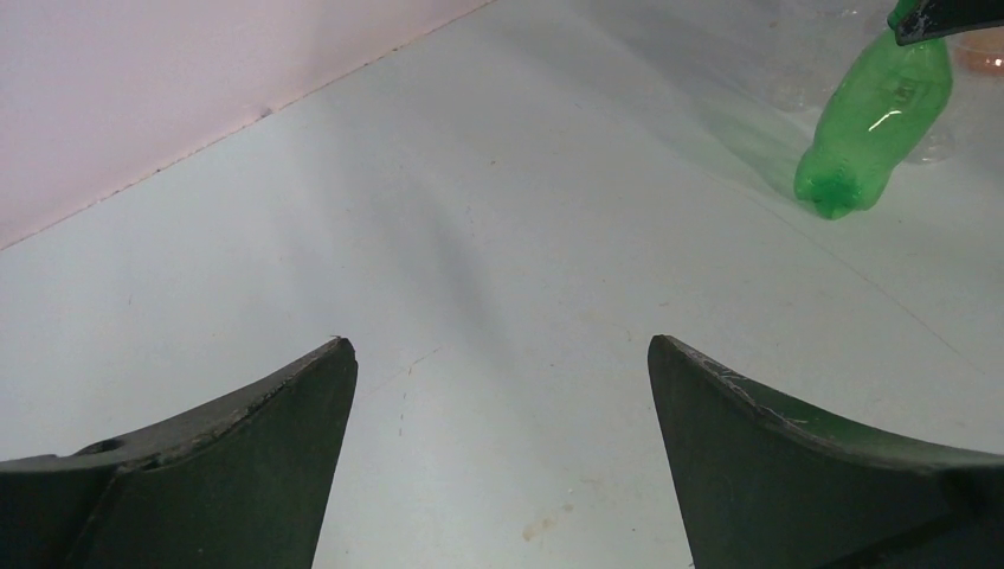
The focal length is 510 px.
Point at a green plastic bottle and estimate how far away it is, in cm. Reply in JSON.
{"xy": [887, 103], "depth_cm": 29.5}
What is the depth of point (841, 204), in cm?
36.9
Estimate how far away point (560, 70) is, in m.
0.533
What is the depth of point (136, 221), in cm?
53.2
